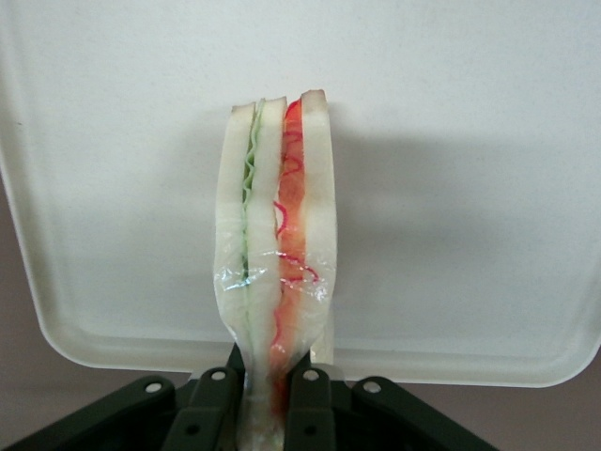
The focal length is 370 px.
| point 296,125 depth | 15 centimeters |
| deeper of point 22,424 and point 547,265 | Point 22,424 |
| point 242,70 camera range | 19 centimeters |
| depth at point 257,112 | 16 centimeters |
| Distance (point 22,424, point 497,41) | 42 centimeters |
